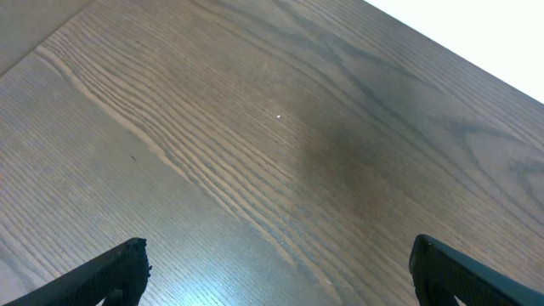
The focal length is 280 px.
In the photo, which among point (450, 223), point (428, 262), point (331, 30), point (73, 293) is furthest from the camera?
point (331, 30)

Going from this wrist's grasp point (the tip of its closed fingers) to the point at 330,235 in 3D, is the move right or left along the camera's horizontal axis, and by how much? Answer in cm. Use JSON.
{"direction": "right", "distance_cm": 6.4}

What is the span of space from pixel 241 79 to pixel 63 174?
24.7 cm

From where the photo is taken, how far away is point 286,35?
1.257ft

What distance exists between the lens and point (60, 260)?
0.302m

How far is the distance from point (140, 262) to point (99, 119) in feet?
1.056

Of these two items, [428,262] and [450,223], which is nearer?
[428,262]

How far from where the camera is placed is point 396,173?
330 millimetres

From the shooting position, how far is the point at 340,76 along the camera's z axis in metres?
0.366

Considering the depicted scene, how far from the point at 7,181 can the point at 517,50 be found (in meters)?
0.665

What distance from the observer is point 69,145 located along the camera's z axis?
0.339 metres

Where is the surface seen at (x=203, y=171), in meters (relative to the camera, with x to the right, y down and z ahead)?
(-0.084, 0.021, 0.330)

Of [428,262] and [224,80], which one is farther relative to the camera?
[224,80]

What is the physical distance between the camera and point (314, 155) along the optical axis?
33.6 cm

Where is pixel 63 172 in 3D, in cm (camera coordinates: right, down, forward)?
(-25.4, 2.3, 32.9)

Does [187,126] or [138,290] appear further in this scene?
[187,126]

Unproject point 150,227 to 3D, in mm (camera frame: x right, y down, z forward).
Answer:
(-141, 84, 313)

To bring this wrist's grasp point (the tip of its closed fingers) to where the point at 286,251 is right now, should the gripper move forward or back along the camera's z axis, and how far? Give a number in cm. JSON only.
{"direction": "forward", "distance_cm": 21.0}

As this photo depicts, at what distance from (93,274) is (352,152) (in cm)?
30.5

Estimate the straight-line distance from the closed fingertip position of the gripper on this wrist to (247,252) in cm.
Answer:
22.5

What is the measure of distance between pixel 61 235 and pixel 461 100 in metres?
0.515

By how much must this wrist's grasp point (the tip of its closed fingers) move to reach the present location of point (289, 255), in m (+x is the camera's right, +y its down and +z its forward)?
(0.018, 0.079, 0.209)

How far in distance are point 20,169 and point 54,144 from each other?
47mm

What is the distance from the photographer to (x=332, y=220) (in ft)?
1.033

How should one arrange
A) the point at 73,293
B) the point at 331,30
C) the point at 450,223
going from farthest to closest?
the point at 331,30
the point at 450,223
the point at 73,293

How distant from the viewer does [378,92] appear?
0.360 metres

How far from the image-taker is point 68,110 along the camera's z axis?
0.351 metres
